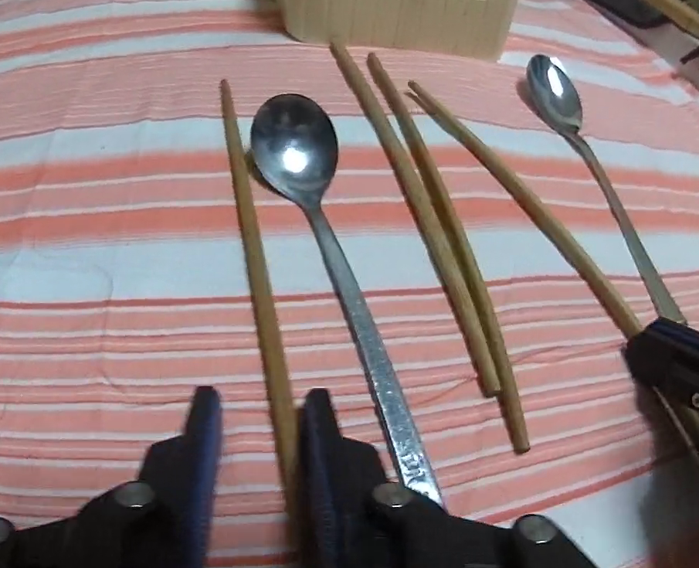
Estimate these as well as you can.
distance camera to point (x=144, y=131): 20 cm.
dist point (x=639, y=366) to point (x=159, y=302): 17 cm.
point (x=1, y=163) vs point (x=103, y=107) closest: Point (x=1, y=163).
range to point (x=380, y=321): 15 cm.
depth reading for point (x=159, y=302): 14 cm.
